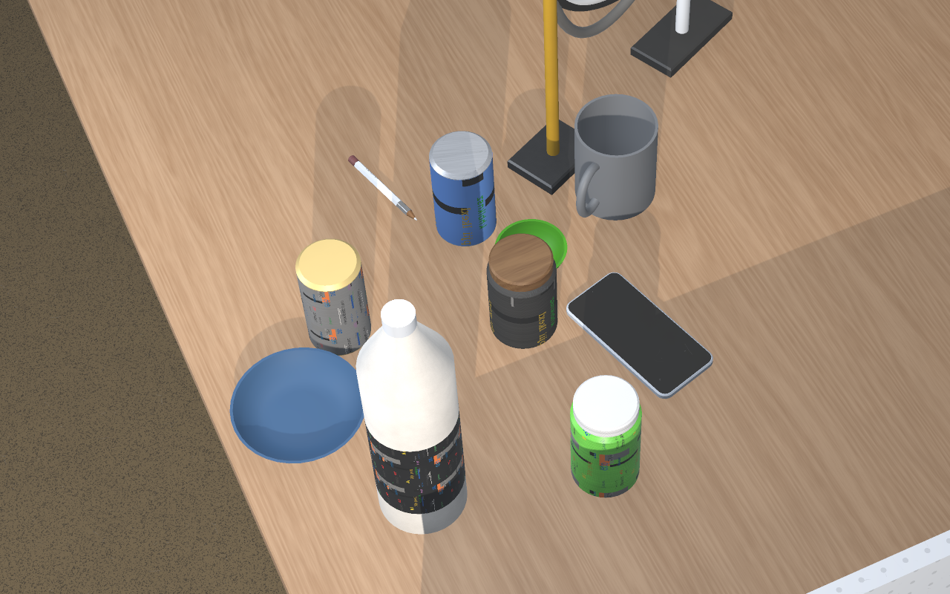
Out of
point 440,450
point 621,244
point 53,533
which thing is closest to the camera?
point 440,450

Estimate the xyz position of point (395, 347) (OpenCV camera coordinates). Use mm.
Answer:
(-68, 44, 1673)

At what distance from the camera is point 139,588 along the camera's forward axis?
2.786 meters

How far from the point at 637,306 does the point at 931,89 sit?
0.456 m

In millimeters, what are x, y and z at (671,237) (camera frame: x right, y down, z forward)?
(212, -64, 2085)

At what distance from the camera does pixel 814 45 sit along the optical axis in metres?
2.238

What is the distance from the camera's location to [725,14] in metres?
2.253

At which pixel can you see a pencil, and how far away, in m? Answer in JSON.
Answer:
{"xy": [381, 186], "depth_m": 2.134}

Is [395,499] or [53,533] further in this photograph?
[53,533]

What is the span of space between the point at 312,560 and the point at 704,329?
475 mm

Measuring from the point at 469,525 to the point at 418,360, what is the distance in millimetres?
270

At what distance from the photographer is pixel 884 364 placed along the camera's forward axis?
1.977 meters

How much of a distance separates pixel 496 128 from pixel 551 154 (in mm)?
83

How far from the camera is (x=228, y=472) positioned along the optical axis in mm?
2893

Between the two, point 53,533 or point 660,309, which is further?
point 53,533

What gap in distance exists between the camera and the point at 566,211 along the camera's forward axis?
211.2 centimetres

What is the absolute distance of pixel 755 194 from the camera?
6.935 ft

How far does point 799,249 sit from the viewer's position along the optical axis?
2.067 meters
